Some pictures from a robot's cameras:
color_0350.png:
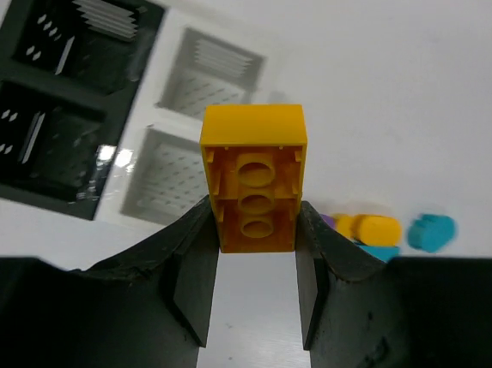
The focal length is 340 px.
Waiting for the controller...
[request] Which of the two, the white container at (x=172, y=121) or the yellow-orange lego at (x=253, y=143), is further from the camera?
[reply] white container
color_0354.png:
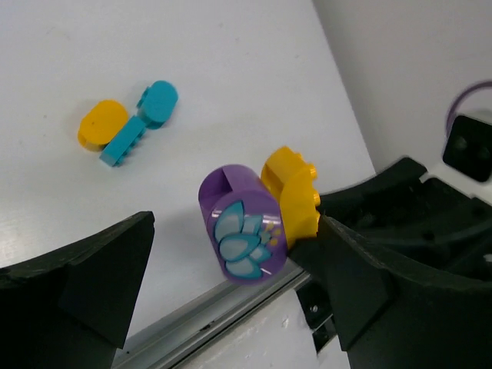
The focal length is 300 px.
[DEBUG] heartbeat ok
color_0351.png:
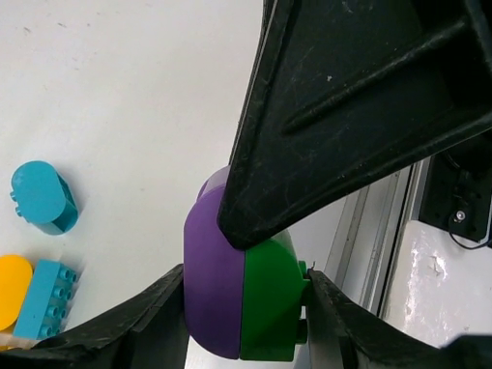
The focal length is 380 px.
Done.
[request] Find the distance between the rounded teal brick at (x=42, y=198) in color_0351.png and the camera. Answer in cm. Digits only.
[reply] 33
